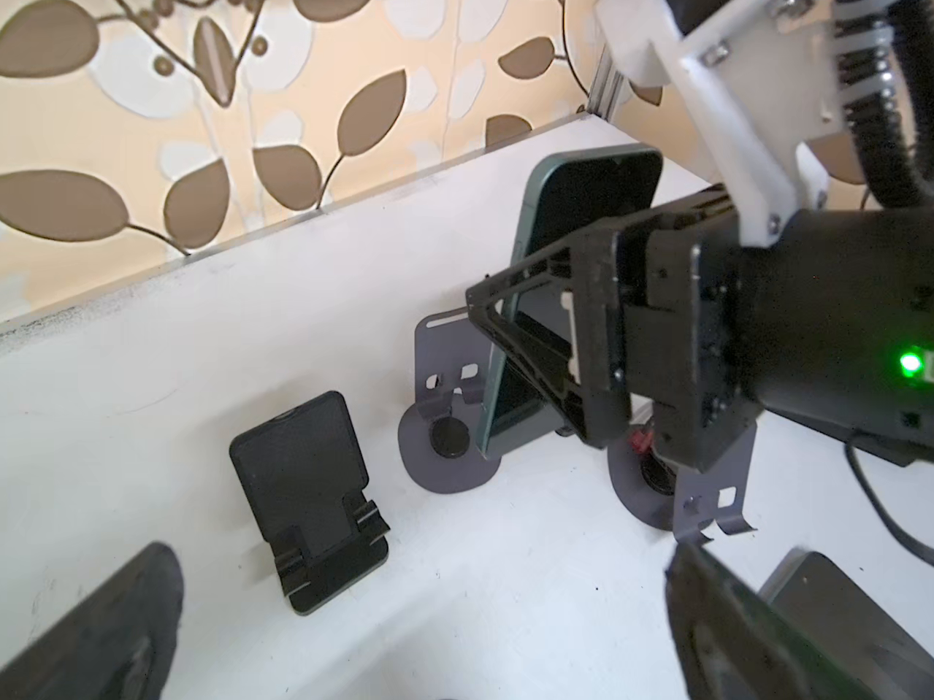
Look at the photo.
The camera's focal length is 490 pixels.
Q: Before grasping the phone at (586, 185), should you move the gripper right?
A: yes
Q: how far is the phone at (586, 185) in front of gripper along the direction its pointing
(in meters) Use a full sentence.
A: The forward offset of the phone at (586, 185) from the gripper's fingertips along the gripper's axis is 0.117 m.
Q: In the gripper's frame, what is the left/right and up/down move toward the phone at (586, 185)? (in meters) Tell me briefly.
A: It's 0.061 m to the right and 0.039 m up.
